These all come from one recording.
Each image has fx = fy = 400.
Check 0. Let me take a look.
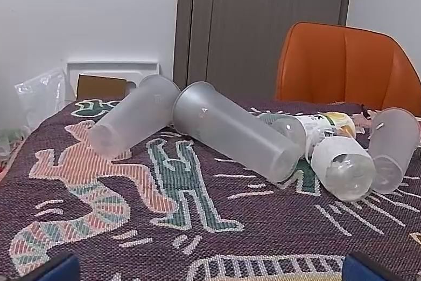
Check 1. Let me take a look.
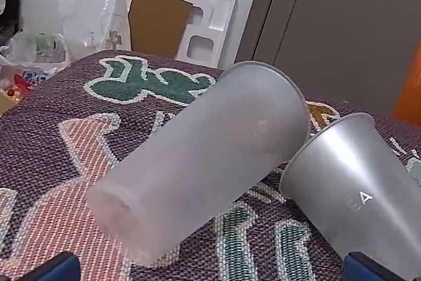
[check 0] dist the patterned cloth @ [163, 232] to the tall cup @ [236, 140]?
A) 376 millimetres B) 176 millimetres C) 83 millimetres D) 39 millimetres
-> B
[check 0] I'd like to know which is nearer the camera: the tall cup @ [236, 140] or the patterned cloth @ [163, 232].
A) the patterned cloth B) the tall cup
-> A
